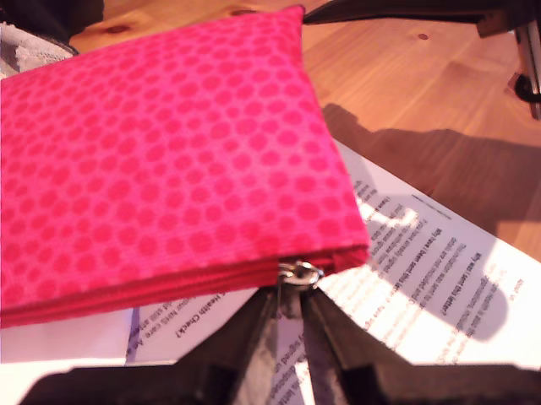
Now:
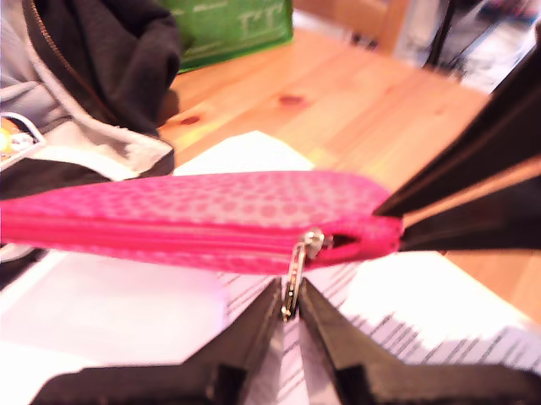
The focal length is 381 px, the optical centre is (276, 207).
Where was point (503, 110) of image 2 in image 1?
moved
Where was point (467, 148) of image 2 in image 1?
moved
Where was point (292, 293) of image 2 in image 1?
moved
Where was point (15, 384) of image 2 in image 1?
out of view
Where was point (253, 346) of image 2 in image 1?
on the gripper
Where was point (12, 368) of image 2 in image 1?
out of view
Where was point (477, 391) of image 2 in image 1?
on the gripper
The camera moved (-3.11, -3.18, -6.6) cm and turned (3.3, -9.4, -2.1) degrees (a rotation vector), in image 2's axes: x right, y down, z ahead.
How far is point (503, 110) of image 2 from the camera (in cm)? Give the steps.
In image 1: it moved, so can't triangulate
Depth ≈ 10.4 cm
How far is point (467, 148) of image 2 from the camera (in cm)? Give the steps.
In image 1: it moved, so can't triangulate
Depth ≈ 11.3 cm
